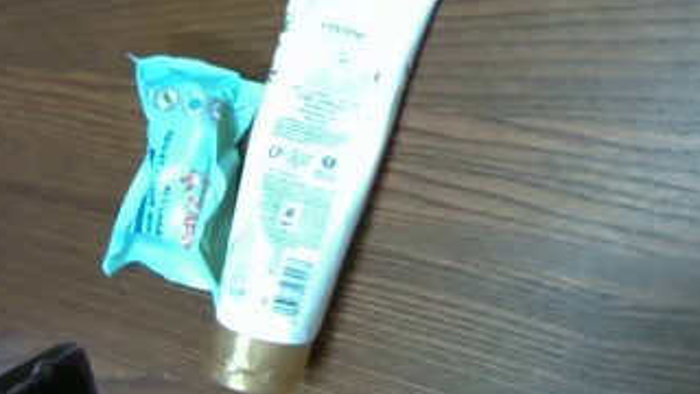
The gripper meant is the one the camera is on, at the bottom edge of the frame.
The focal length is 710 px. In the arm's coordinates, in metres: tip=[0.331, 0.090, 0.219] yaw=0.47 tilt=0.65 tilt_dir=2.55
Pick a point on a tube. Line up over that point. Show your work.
Tube: at (364, 1)
Going straight down, the gripper lands at: (624, 272)
Gap right in the picture ≈ -0.119 m
Gap up in the picture ≈ 0.129 m
Picture right, in the arm's axes = (cos(yaw), sin(yaw)) = (cos(0.47), sin(0.47)) = (0.892, 0.453)
Picture up, in the arm's axes = (-sin(yaw), cos(yaw)) = (-0.453, 0.892)
Move = gap right × picture right + gap up × picture up = -0.119 × (0.892, 0.453) + 0.129 × (-0.453, 0.892) = (-0.165, 0.061) m
Goal = tip + move = (0.331, 0.090) + (-0.165, 0.061) = (0.166, 0.151) m
Length of the move = √((-0.165)² + 0.061²) = 0.176 m
Lined up before moving (within 0.02 m)? 0.176 ≥ 0.02, so no
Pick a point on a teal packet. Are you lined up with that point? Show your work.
Teal packet: at (197, 97)
Going straight down, the gripper lands at: (624, 272)
Gap right in the picture ≈ -0.211 m
Gap up in the picture ≈ 0.086 m
Picture right, in the arm's axes = (cos(yaw), sin(yaw)) = (cos(0.47), sin(0.47)) = (0.892, 0.453)
Picture up, in the arm's axes = (-sin(yaw), cos(yaw)) = (-0.453, 0.892)
Move = gap right × picture right + gap up × picture up = -0.211 × (0.892, 0.453) + 0.086 × (-0.453, 0.892) = (-0.227, -0.019) m
Goal = tip + move = (0.331, 0.090) + (-0.227, -0.019) = (0.104, 0.071) m
Length of the move = √((-0.227)² + (-0.019)²) = 0.228 m
Lined up (within 0.02 m)? 0.228 ≥ 0.02, so no
